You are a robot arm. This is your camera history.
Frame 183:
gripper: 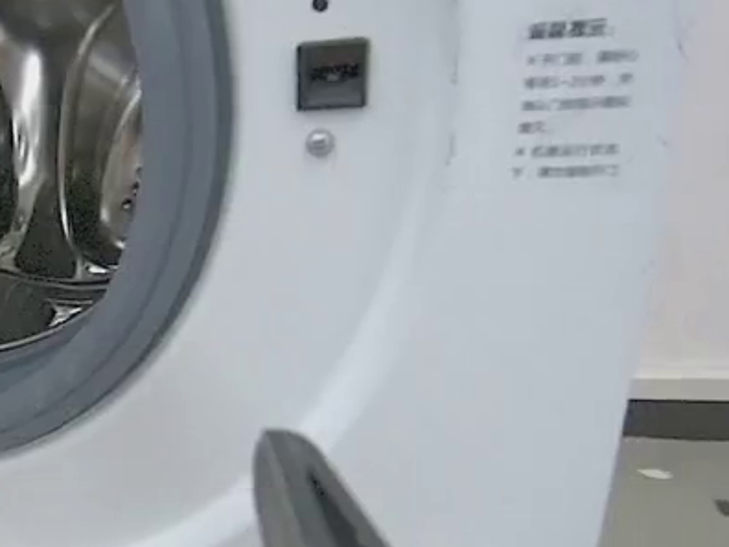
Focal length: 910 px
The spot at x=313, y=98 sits thirty-two centimetres from the camera.
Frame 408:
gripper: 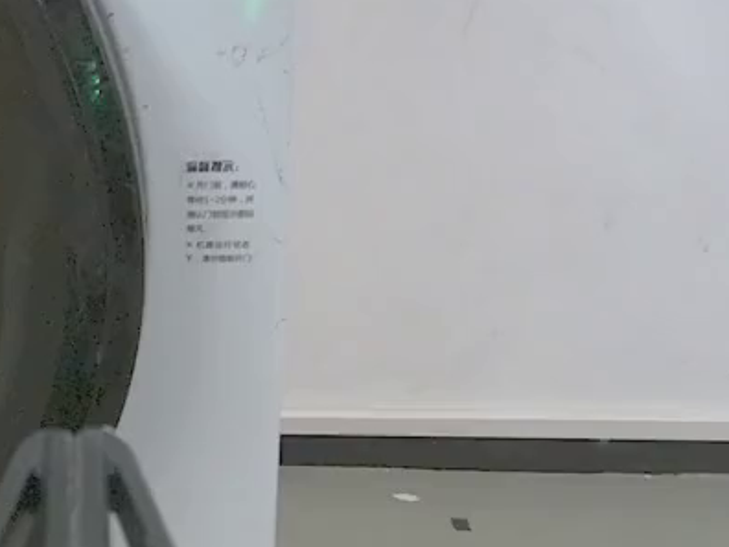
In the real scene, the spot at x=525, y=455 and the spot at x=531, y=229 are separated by twenty-six centimetres, point to point.
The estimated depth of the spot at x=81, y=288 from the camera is thirty-seven centimetres.
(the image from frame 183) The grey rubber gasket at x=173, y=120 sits thirty-two centimetres from the camera.
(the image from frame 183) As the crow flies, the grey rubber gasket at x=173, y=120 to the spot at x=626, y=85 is thirteen centimetres.
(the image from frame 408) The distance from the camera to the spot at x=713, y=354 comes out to one hundred six centimetres.
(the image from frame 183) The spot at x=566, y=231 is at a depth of thirty-two centimetres.
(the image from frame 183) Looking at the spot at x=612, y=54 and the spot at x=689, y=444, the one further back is the spot at x=689, y=444.
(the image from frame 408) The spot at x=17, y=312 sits thirty-eight centimetres from the camera.
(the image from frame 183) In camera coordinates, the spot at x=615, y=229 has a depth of thirty-two centimetres.
